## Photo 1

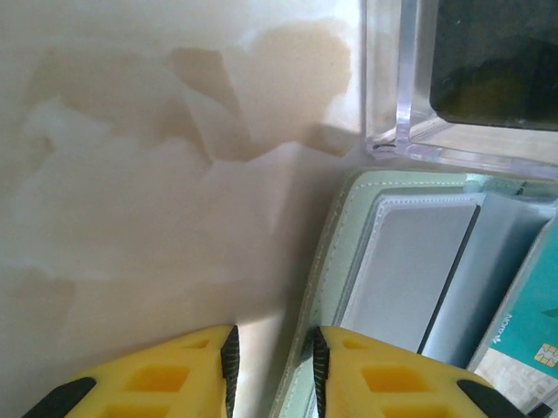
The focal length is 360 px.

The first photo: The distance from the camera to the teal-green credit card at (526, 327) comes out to 18 cm.
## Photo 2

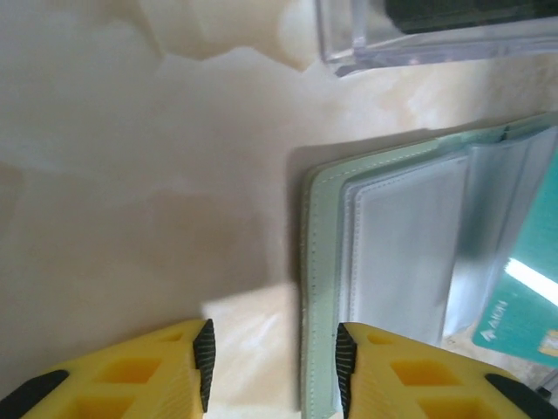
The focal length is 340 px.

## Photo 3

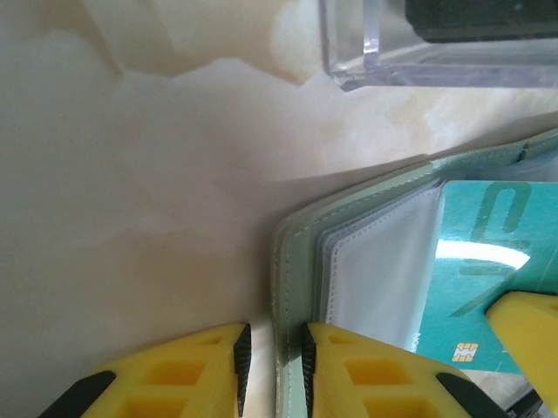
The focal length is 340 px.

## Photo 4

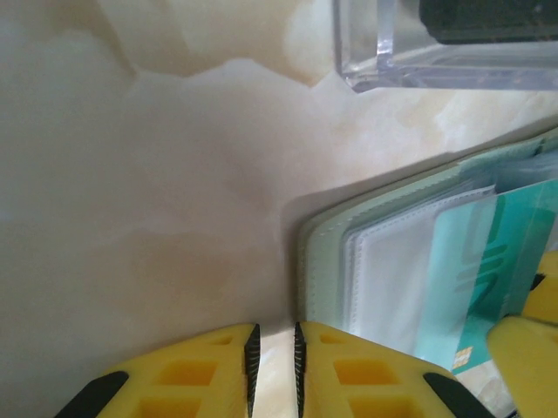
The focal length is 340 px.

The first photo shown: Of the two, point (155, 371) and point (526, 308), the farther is point (526, 308).
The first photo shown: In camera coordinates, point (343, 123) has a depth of 8 cm.
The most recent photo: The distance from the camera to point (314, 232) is 8 cm.
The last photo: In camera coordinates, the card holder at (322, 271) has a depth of 9 cm.
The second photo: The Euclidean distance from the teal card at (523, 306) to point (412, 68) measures 10 cm.
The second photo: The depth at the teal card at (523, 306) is 13 cm.
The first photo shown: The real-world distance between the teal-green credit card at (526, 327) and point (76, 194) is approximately 21 cm.
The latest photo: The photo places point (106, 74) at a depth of 5 cm.
